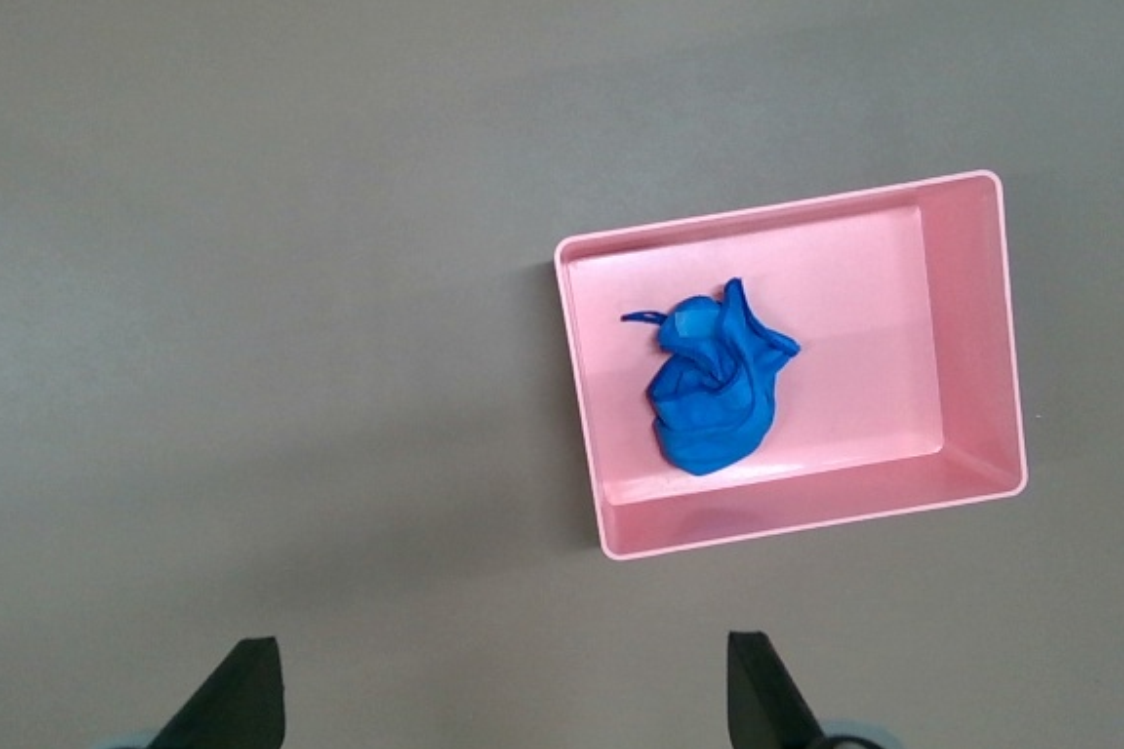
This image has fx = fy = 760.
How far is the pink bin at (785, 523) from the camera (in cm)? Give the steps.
Actual size ≈ 33.3 cm
Edges: (578, 401), (1014, 331)
Apparent size = √((1014 - 578)² + (401 - 331)²) = 442 px
Distance from the camera = focal length × actual size / apparent size = 760 × 33.3 / 442 = 57.3 cm
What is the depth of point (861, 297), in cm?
63.5
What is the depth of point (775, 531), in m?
0.57
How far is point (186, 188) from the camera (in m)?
0.62
